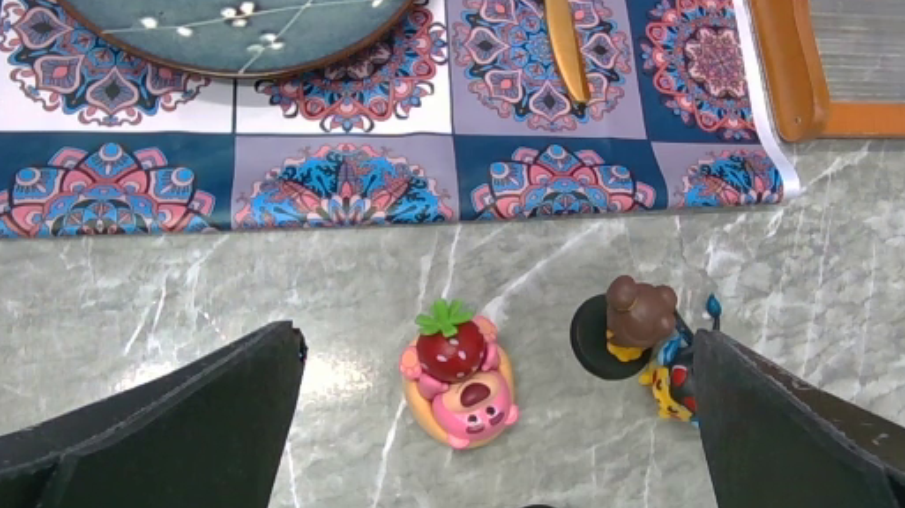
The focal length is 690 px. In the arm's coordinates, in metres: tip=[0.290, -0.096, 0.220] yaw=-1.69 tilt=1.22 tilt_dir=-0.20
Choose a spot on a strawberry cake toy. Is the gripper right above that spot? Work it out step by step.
Strawberry cake toy: at (457, 371)
Spot straight below the gripper: (423, 424)
Offset right in the image ≈ 0.012 m
Offset up in the image ≈ 0.021 m
Image right, in the arm's axes = (cos(yaw), sin(yaw)) = (cos(-1.69), sin(-1.69)) = (-0.119, -0.993)
Image up, in the arm's axes = (-sin(yaw), cos(yaw)) = (0.993, -0.119)
Move = offset right · image right + offset up · image up = 0.012 · (-0.119, -0.993) + 0.021 · (0.993, -0.119) = (0.019, -0.014) m
Goal = tip + move = (0.290, -0.096) + (0.019, -0.014) = (0.309, -0.110) m
Length of the move = √(0.019² + (-0.014)²) = 0.024 m
Lined up (within 0.02 m)? 0.024 ≥ 0.02, so no
